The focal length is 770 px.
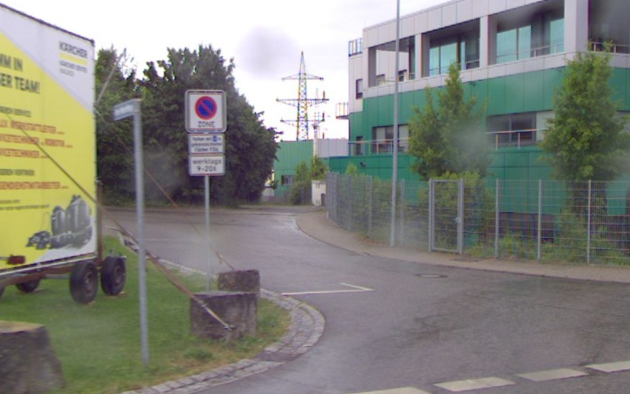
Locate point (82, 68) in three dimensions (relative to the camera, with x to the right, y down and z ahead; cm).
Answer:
(-400, -212, 1314)

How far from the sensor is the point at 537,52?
35187 mm

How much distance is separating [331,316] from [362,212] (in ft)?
56.1

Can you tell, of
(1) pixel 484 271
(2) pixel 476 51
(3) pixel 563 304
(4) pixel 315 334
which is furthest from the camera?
(2) pixel 476 51

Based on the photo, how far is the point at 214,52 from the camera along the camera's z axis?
43061 mm

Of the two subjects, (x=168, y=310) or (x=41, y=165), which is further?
(x=41, y=165)

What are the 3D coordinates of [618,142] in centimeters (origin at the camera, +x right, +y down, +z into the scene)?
(851, -148, 2214)

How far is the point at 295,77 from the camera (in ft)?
42.6

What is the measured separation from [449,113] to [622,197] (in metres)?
5.91

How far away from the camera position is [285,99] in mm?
12934

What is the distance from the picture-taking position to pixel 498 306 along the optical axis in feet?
39.0

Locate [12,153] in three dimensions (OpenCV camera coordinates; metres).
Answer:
(-4.36, -0.61, 10.98)

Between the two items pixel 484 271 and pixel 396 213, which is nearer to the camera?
pixel 484 271

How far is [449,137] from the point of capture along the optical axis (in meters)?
26.5

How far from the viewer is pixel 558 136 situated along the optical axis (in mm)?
21905

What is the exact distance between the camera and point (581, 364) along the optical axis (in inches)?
305

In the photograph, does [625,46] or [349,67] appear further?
[349,67]

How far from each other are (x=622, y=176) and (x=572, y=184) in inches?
244

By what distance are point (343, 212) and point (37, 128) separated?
2012 cm

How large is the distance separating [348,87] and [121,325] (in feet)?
172

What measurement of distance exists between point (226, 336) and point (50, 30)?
19.9 feet

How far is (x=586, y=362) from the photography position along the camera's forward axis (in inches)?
308

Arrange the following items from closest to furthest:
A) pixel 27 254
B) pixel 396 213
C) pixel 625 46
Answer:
pixel 27 254 → pixel 396 213 → pixel 625 46
